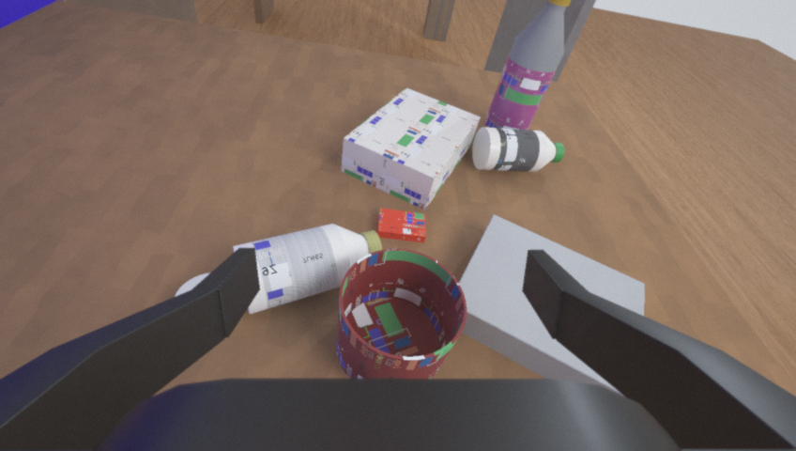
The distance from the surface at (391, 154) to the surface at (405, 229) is 0.097 metres.
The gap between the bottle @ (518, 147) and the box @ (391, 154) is 0.005 metres.
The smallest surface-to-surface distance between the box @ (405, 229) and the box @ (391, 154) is 0.018 metres.
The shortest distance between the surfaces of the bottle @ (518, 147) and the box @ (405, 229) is 0.139 metres.
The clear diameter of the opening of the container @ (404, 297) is 0.097 metres.
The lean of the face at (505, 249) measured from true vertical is 90 degrees.
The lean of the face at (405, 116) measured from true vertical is 90 degrees.
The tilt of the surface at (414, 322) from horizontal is 0 degrees.
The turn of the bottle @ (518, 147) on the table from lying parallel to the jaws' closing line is 9 degrees.
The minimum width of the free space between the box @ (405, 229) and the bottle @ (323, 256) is 0.031 metres.
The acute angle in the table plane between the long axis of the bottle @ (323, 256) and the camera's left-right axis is 27 degrees.
